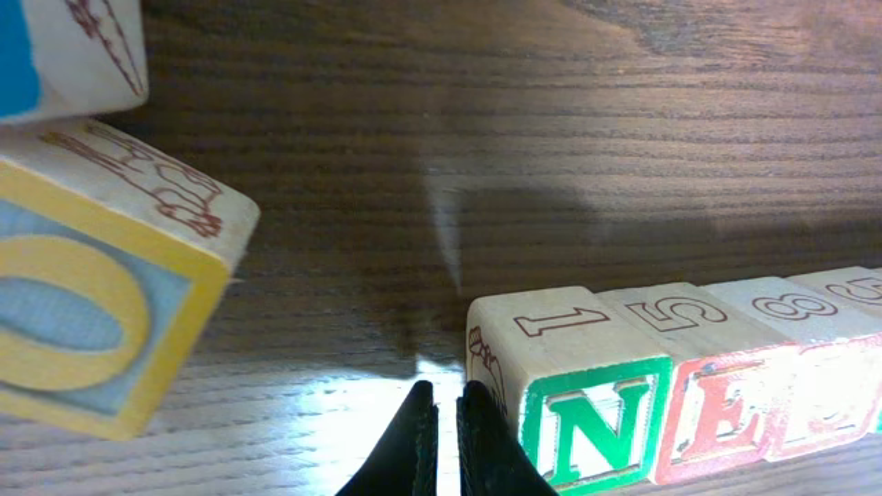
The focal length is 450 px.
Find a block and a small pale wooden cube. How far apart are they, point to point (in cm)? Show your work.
Block: at (127, 228), depth ≈ 5.1 cm
Small pale wooden cube: at (731, 353), depth ≈ 8.3 cm
Difference in the image plane ≈ 9.3 cm
Depth difference = 8.3 − 5.1 = 3.2 cm
Straight-line distance = √(difference in the image plane² + depth difference²) = √(9.3² + 3.2²) = 9.8 cm
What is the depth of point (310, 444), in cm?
10.2
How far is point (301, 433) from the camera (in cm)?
10.0
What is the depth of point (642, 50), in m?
0.091
